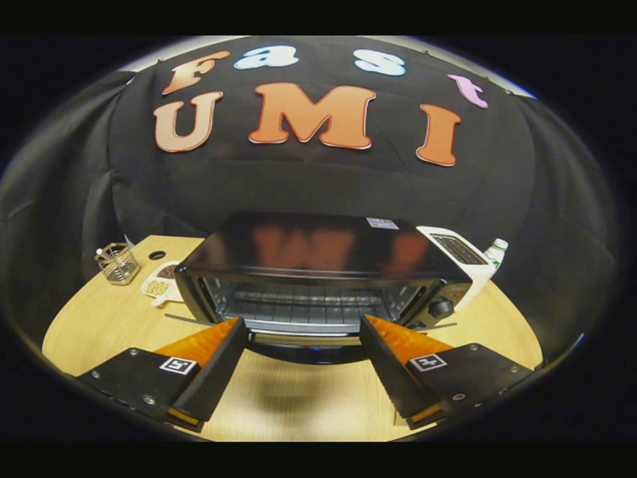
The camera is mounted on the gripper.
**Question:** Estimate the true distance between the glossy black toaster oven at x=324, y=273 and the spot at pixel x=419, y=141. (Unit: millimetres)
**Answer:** About 667 mm.

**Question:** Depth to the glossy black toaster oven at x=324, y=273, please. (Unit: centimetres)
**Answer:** Depth: 23.8 cm.

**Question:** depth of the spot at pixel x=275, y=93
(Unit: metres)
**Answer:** About 0.555 m.

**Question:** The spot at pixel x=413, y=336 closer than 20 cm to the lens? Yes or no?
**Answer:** yes

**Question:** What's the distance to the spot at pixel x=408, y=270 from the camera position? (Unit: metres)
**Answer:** Its depth is about 0.255 m.

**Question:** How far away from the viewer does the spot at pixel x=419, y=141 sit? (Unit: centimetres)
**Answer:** Approximately 61.6 cm.

